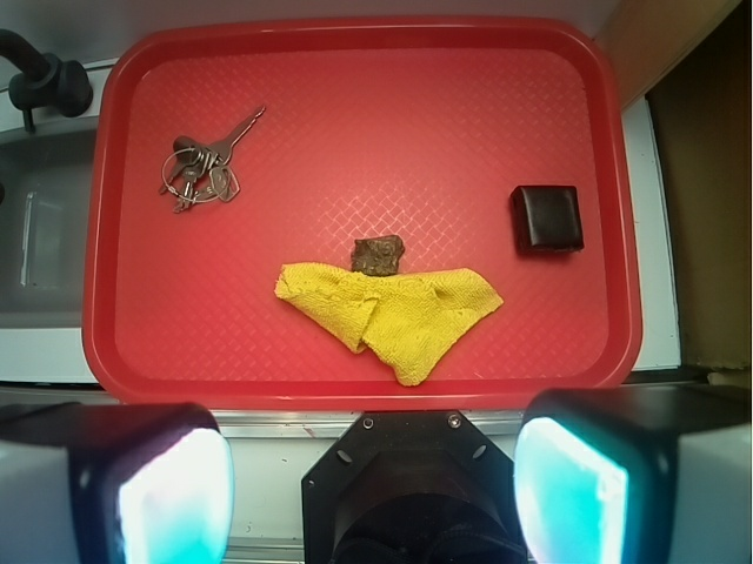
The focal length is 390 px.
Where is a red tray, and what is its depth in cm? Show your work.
Pixel: (353, 35)
Endpoints: (90, 215), (630, 212)
Span in the image = sqrt((630 - 90)^2 + (215 - 212)^2) = 540 px
Actual span ≈ 42.6 cm
Distance from the camera = focal length * actual span / span in the image = 390 * 42.6 / 540 = 30.8 cm
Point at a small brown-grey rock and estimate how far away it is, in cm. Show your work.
Pixel: (378, 255)
Endpoints: (351, 256), (401, 256)
Span in the image = 401 - 351 = 50 px
Actual span ≈ 3.8 cm
Distance from the camera = focal length * actual span / span in the image = 390 * 3.8 / 50 = 29.6 cm
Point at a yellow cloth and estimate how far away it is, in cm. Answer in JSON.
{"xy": [394, 308], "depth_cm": 28.6}
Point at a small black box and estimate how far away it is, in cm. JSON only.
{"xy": [546, 217], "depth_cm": 28.4}
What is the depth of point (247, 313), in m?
0.301
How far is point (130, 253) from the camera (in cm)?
31.0
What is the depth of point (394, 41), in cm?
31.6
